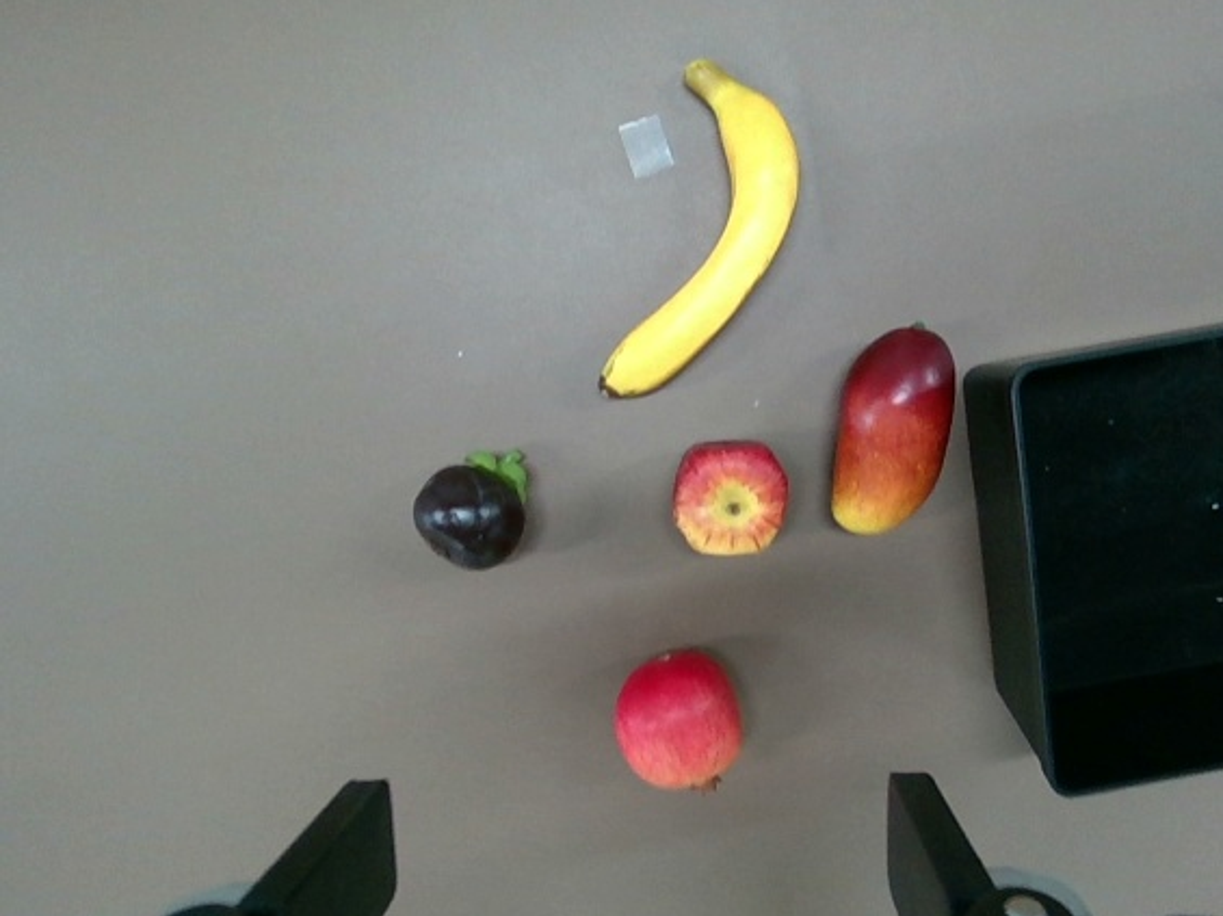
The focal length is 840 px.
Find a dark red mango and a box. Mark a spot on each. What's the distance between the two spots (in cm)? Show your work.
Dark red mango: at (901, 380), depth ≈ 45.2 cm
Box: at (1180, 488), depth ≈ 52.2 cm
Difference across the image ≈ 20.2 cm
Depth difference = 52.2 − 45.2 = 7.0 cm
Straight-line distance = √(difference across the image² + depth difference²) = √(20.2² + 7.0²) = 21.4 cm
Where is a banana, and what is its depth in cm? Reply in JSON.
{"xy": [661, 347], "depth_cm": 46.2}
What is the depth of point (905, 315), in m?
0.50
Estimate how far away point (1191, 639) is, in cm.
54.4
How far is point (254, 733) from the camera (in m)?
0.54
